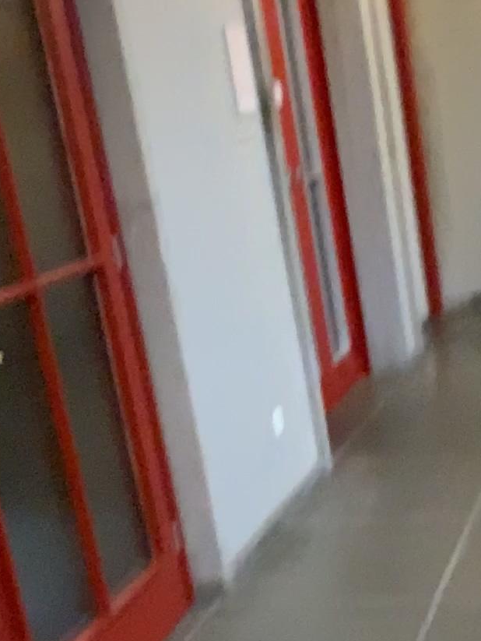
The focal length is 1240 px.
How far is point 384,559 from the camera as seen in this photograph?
3.65 metres

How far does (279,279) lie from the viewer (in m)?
4.58

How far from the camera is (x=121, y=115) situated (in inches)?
136

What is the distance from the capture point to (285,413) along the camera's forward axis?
444 cm

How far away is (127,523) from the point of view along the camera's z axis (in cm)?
355

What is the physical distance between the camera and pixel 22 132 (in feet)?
10.7

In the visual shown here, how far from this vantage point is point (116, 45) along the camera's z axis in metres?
3.46

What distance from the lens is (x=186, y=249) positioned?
3.78 meters
